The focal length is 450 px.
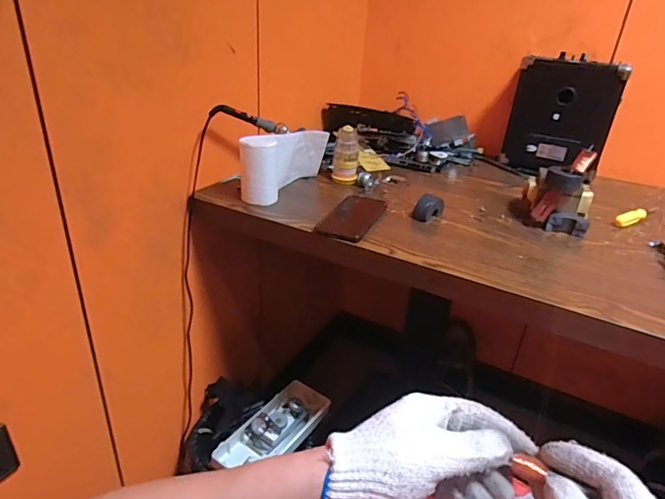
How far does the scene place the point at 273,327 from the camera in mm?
1110

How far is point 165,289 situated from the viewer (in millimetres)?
781

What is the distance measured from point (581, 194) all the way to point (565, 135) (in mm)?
286

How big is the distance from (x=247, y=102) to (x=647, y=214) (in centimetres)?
74.2

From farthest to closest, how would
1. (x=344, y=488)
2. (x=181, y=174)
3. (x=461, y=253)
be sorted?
1. (x=181, y=174)
2. (x=461, y=253)
3. (x=344, y=488)

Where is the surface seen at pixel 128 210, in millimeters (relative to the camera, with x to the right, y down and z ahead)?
(-301, -57, 664)

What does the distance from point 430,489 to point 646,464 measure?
1020 millimetres

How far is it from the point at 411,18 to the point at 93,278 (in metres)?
0.886

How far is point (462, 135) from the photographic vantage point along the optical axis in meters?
1.048

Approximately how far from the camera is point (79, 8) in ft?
1.638

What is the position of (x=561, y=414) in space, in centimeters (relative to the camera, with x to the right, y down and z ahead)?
(60.5, 43.7, 117.9)

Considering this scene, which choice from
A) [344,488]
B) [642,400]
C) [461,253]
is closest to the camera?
[344,488]

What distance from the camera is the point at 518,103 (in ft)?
3.165

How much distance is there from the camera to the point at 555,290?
1.893 feet

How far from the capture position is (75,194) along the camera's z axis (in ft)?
1.881

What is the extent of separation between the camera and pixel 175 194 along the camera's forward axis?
2.400 feet

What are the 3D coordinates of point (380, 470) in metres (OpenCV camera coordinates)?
(0.033, 0.152, 0.309)

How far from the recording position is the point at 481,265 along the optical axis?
0.629 m

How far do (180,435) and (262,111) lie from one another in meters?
0.669

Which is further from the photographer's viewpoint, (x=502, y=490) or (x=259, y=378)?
(x=259, y=378)

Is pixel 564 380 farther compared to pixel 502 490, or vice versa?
pixel 564 380

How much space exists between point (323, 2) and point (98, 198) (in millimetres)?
634

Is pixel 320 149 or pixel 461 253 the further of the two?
pixel 320 149
